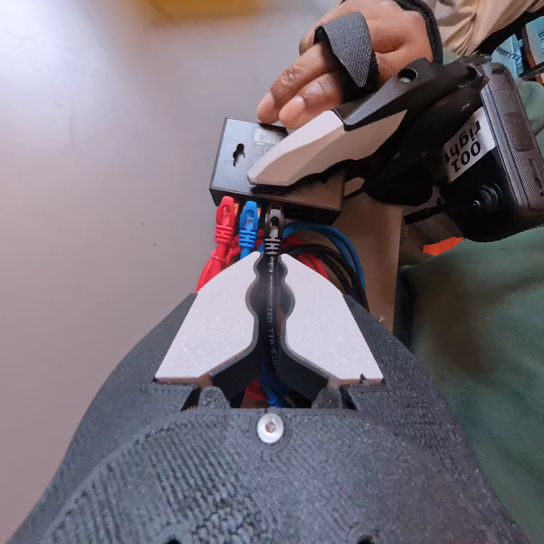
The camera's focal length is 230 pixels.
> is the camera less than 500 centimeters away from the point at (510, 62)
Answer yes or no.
yes
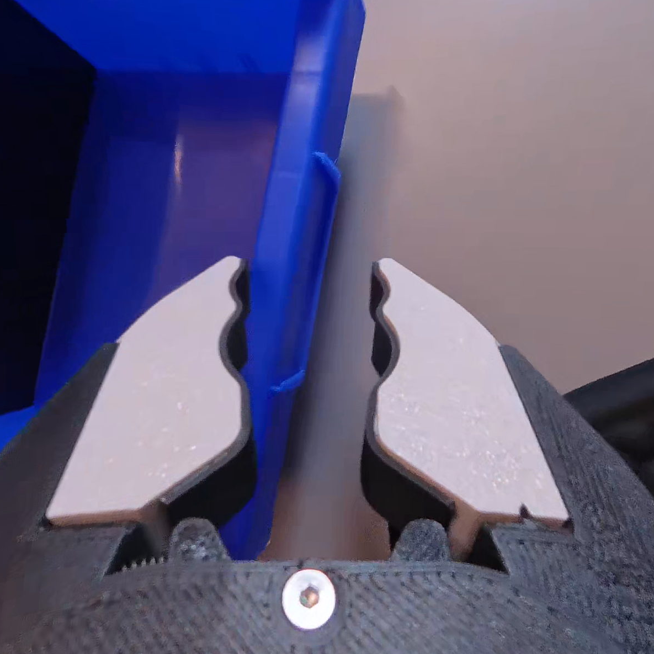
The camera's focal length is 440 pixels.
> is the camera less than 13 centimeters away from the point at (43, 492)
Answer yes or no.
yes
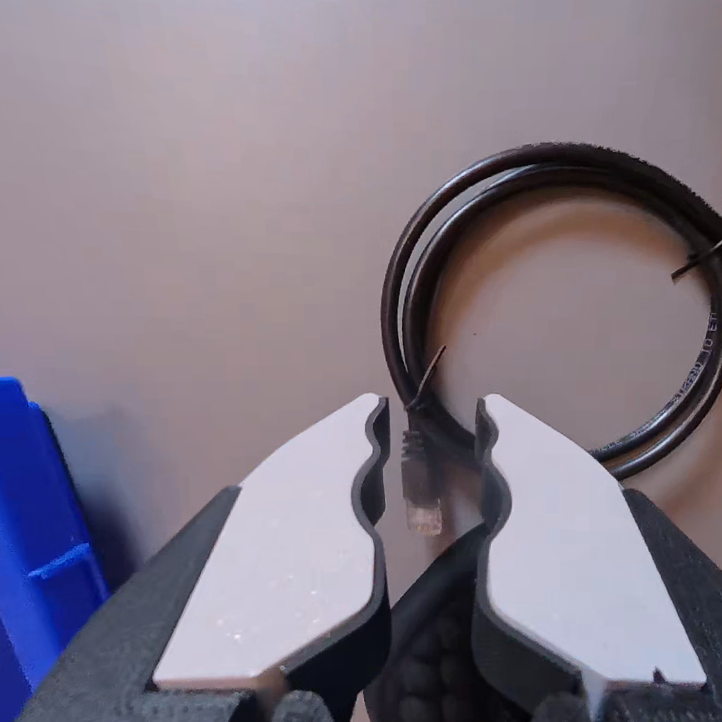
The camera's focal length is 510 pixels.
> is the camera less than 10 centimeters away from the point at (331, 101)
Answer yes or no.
no
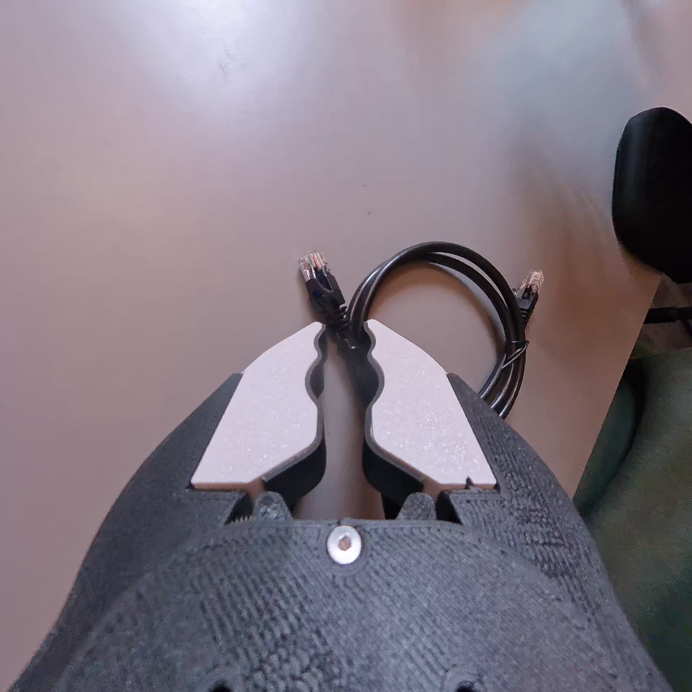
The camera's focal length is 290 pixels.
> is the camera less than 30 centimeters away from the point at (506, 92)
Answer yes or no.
yes
